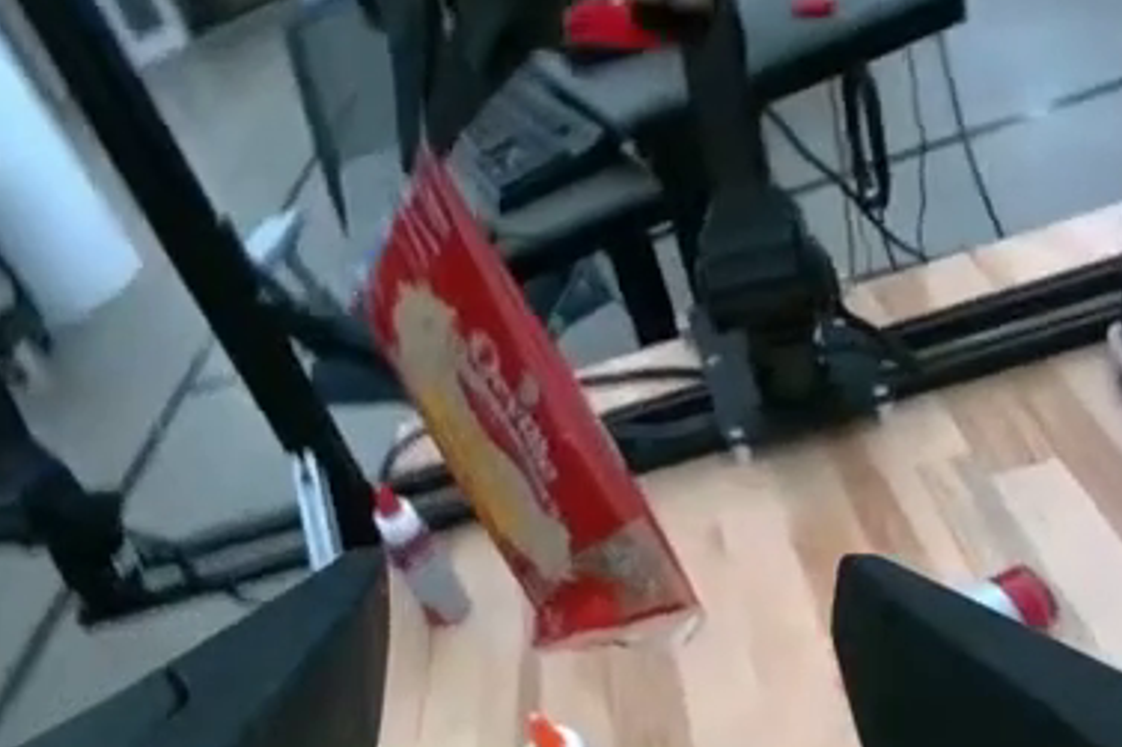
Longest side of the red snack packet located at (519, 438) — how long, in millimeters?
158
